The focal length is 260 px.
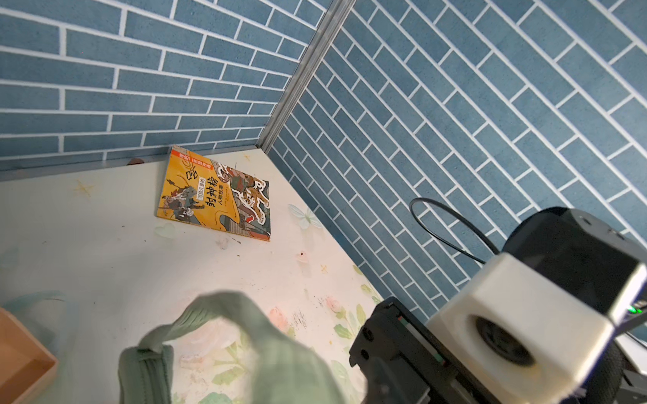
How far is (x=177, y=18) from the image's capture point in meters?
0.408

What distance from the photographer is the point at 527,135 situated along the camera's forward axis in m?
0.511

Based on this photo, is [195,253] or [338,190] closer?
[195,253]

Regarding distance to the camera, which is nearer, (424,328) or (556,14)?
(424,328)

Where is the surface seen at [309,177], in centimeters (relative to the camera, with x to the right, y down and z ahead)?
(-4.2, -6.6, 78.2)

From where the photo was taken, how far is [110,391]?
309mm

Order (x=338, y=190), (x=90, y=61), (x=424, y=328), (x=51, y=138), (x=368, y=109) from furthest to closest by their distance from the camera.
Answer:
(x=338, y=190) > (x=368, y=109) > (x=51, y=138) > (x=90, y=61) > (x=424, y=328)

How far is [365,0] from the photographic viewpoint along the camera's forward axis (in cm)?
59.9

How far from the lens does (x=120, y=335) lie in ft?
1.143

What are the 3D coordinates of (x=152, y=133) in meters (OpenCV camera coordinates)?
(-0.335, -0.124, 0.523)

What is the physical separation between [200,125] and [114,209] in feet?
0.786

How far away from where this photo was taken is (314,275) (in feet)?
2.061

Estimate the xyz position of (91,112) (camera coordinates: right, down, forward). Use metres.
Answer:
(-0.361, -0.130, 0.419)

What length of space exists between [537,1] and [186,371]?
31.83 inches

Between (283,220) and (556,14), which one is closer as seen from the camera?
(556,14)

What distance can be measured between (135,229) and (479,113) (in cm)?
68.8

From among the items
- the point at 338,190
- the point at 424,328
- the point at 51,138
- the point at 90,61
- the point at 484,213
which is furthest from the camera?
the point at 338,190

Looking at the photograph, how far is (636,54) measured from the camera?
0.421 metres

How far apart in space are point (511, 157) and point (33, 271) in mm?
808

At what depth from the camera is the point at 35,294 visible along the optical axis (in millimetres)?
326

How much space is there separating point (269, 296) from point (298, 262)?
0.122 m

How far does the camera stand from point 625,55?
0.427m

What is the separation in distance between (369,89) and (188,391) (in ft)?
2.135
